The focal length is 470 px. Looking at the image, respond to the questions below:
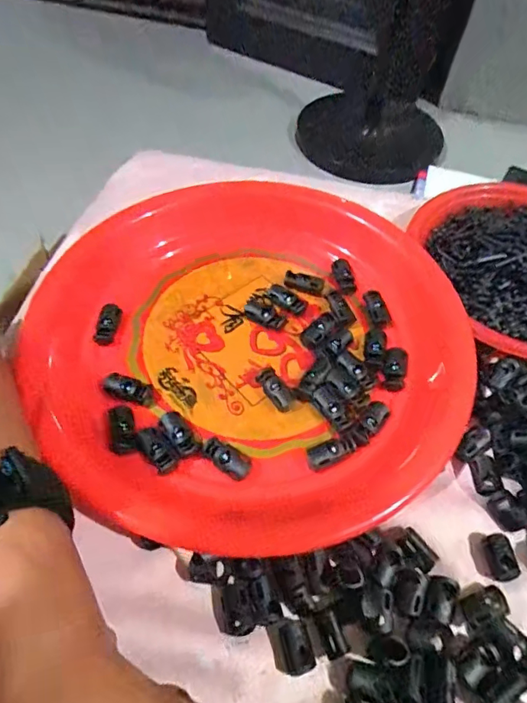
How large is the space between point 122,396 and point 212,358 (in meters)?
0.058

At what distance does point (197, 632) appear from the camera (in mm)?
214

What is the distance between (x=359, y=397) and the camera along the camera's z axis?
0.904 feet

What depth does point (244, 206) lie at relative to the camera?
0.348 meters

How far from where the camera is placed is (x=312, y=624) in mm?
218

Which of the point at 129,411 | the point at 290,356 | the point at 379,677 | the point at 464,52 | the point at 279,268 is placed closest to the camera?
the point at 379,677

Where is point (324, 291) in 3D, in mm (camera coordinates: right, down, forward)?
(41, -41, 319)

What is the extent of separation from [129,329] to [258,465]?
121 mm

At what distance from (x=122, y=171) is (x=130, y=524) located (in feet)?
0.964

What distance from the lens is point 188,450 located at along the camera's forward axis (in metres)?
0.253

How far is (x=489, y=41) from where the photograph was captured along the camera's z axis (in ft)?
3.965

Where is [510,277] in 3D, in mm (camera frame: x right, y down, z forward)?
(164, -49, 314)

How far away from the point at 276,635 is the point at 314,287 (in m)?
0.203

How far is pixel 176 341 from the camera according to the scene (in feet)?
0.979

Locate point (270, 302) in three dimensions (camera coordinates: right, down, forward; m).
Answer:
(0.005, -0.032, 0.311)

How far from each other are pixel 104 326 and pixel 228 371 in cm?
8.3

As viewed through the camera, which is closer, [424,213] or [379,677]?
[379,677]

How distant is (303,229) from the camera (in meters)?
0.338

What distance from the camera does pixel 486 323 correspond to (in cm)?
30.4

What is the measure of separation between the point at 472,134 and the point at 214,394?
1401mm

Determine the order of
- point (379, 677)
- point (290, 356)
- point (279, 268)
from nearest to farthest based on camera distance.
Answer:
1. point (379, 677)
2. point (290, 356)
3. point (279, 268)

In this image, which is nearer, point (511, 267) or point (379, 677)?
point (379, 677)

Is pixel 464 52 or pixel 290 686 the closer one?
pixel 290 686
